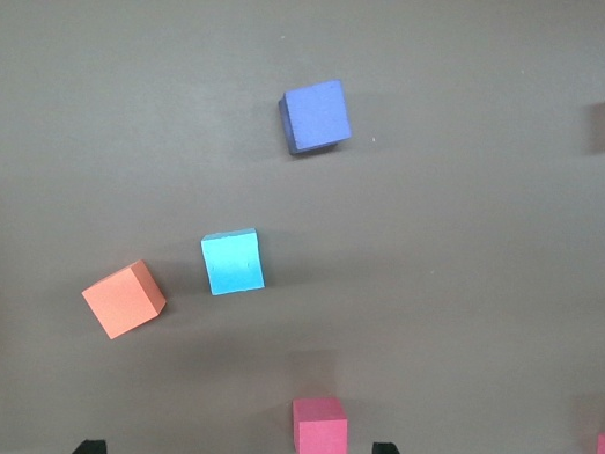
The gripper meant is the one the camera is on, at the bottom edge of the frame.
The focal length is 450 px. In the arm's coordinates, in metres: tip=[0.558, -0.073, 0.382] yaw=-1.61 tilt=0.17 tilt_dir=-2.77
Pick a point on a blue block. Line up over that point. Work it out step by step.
Blue block: pixel (233, 262)
Spot straight below the gripper: (239, 268)
Error right in the image ≈ -0.006 m
Error up in the image ≈ 0.007 m
Image right, in the arm's axes = (cos(yaw), sin(yaw)) = (cos(-1.61), sin(-1.61)) = (-0.039, -0.999)
Image up, in the arm's axes = (-sin(yaw), cos(yaw)) = (0.999, -0.039)
Move = error right × image right + error up × image up = -0.006 × (-0.039, -0.999) + 0.007 × (0.999, -0.039) = (0.007, 0.006) m
Target = tip + move = (0.558, -0.073) + (0.007, 0.006) = (0.565, -0.067) m
Distance to move = √(0.007² + 0.006²) = 0.009 m
Lined up before moving (within 0.02 m)? 0.009 < 0.02, so yes
